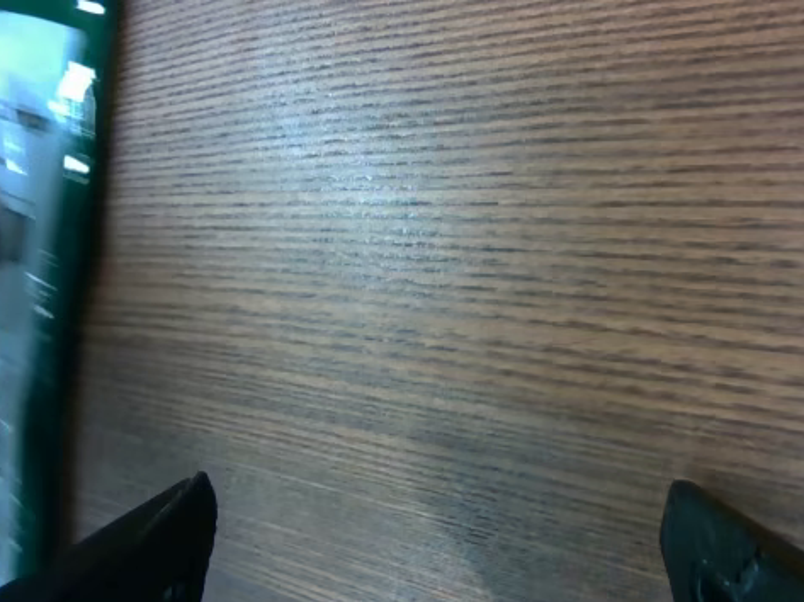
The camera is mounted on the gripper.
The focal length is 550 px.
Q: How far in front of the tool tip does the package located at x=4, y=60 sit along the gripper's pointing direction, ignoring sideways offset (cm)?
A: 11.3 centimetres
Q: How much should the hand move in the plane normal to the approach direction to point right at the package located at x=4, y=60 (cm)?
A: left by 13.6 centimetres, up by 7.0 centimetres
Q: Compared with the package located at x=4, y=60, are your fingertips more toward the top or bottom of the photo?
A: bottom
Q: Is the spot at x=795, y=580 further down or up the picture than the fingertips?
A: down
